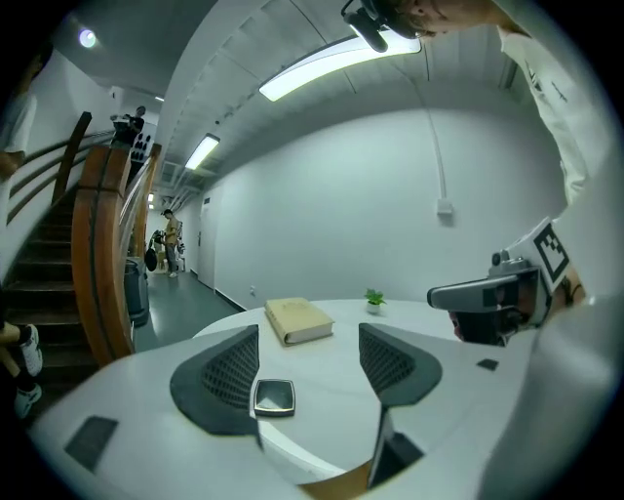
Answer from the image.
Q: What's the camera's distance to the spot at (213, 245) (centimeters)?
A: 264.7 cm
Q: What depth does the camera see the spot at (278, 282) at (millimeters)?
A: 1550 mm
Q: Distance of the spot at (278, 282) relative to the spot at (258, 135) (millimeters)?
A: 2257 mm
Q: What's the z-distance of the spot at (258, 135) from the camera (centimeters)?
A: 190.6 cm
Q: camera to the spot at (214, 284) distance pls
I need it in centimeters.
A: 263.1 cm
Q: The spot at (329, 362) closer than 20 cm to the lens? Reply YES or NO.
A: NO
